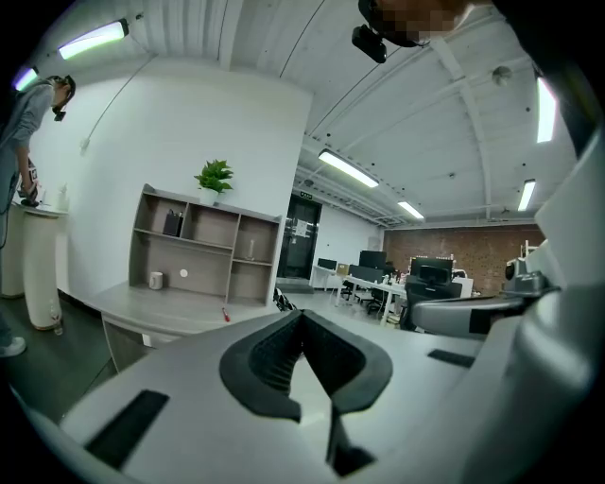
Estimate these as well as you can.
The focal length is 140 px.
I want to know how far the desk at pixel <179, 311> is from the camera.
The camera is 0.51 meters from the desk at pixel <179, 311>.
Which is more close to camera, the spot at pixel <273, 176> or the spot at pixel <328, 290>?
The spot at pixel <273, 176> is closest.
In this image, which is closer: the spot at pixel <343, 271> or the spot at pixel <287, 293>?
The spot at pixel <343, 271> is nearer.
What's the distance to the spot at pixel <272, 222> from the camera position?
Roughly 0.91 meters from the viewpoint.
What's the straight distance from the spot at pixel <272, 222> over to the desk at pixel <179, 311>?
That's roughly 0.72 meters.
